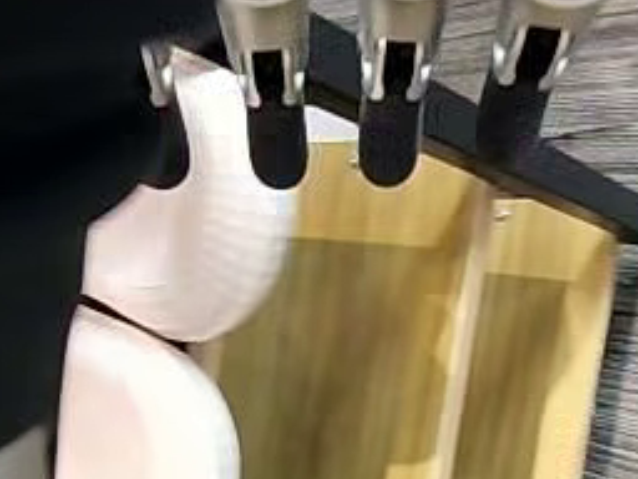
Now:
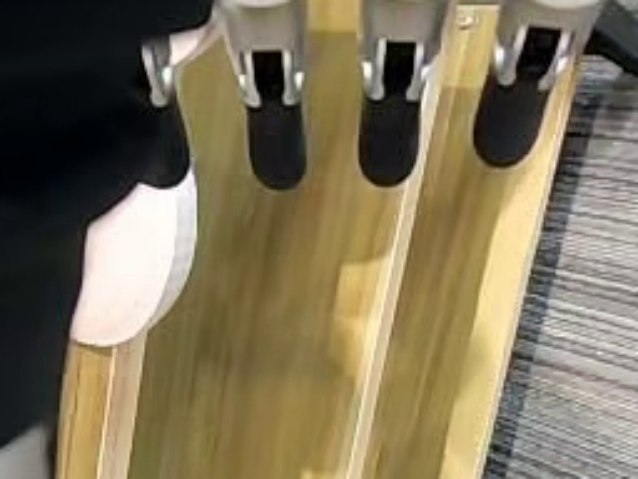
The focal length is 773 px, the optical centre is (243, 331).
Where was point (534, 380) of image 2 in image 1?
out of view
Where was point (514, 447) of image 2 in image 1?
out of view
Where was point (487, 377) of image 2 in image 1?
out of view
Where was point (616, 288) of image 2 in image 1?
out of view
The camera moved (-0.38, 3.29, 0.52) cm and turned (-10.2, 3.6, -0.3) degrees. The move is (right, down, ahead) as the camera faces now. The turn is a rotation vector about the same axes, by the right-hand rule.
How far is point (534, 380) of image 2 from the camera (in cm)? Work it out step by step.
Match in image 1: out of view, so can't triangulate
Estimated depth ≈ 64.5 cm
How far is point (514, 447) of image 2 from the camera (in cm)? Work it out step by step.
Match in image 1: out of view, so can't triangulate
Estimated depth ≈ 65.9 cm
